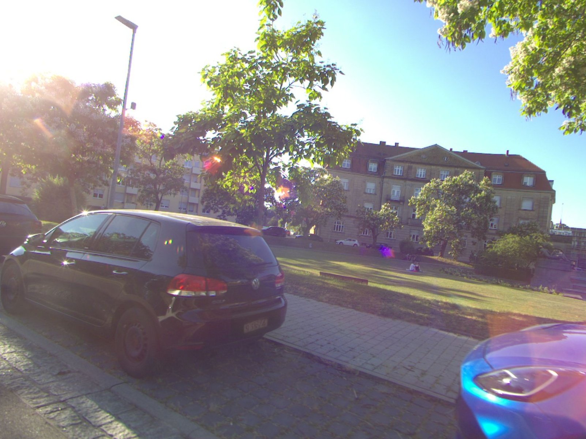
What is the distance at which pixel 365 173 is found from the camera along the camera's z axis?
70760 mm

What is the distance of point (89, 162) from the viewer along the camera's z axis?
14.8m

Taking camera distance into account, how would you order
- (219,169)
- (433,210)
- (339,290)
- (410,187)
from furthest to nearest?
(410,187)
(433,210)
(219,169)
(339,290)

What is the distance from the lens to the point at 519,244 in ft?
121

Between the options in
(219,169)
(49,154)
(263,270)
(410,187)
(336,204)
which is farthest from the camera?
(410,187)

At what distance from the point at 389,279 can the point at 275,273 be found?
65.4 feet

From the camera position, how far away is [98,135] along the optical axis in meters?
14.0

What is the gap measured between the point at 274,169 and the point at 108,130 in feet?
23.9

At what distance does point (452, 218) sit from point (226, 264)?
48.2m

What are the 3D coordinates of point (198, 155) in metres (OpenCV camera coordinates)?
(-2.99, -1.95, 11.81)

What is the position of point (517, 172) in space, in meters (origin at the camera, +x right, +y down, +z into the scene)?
(42.22, -8.55, 65.47)

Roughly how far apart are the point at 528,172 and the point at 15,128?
74.1 m

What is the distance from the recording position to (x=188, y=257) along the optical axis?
340 cm

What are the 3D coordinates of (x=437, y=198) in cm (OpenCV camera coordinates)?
(2305, -320, 5628)

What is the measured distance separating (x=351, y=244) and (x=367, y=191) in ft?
54.9

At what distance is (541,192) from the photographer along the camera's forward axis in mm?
62219

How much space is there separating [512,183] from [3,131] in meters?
72.4

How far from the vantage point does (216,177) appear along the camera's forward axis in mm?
9388

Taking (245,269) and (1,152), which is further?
(1,152)

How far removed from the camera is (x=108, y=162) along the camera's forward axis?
677 inches

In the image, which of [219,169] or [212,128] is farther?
[212,128]

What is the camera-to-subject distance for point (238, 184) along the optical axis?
12688mm

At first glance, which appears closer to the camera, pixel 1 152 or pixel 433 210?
pixel 1 152
